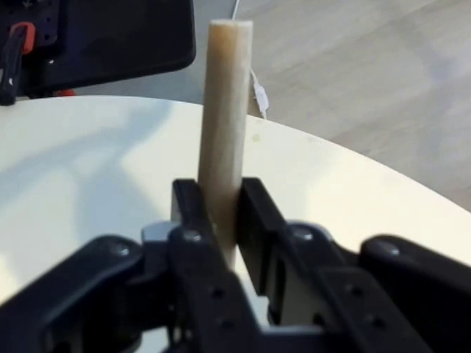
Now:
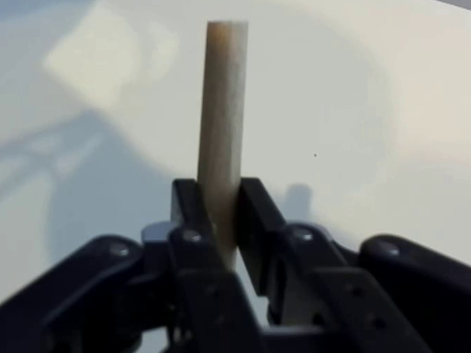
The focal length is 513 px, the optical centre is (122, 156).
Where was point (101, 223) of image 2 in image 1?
hidden
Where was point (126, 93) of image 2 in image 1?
hidden
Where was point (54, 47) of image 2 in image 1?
[127, 158]
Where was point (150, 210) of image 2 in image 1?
hidden
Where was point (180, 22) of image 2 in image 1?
hidden
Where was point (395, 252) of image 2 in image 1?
on the gripper
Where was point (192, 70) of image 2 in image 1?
hidden
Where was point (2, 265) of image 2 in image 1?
hidden
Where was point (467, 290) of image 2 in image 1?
on the gripper
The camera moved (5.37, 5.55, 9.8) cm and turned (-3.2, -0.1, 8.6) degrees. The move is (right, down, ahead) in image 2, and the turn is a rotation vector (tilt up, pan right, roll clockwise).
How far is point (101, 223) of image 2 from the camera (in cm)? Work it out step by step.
Match in image 1: hidden, so can't triangulate
Depth ≈ 31.8 cm
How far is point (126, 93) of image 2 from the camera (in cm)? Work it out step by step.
Match in image 1: hidden, so can't triangulate
Depth ≈ 34.4 cm
